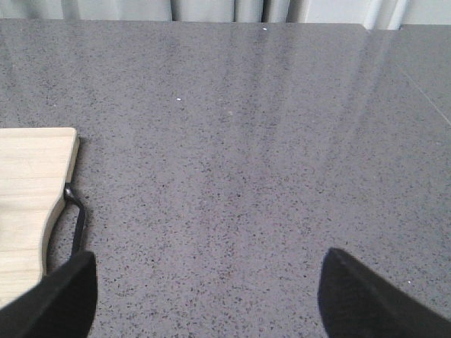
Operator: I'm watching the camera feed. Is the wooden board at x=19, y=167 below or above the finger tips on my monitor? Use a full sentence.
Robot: In the image, the wooden board at x=19, y=167 is above the finger tips.
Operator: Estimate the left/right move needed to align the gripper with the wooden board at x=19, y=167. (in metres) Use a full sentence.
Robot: To line the gripper up with the wooden board at x=19, y=167, it needs to move 0.183m to the left.
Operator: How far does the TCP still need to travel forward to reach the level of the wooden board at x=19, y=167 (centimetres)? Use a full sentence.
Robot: Counting only the direction the gripper points, the wooden board at x=19, y=167 is ahead of the jaw tips by 24.1cm.
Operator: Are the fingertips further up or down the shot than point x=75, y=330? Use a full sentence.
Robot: In the shot, the fingertips appear further up.
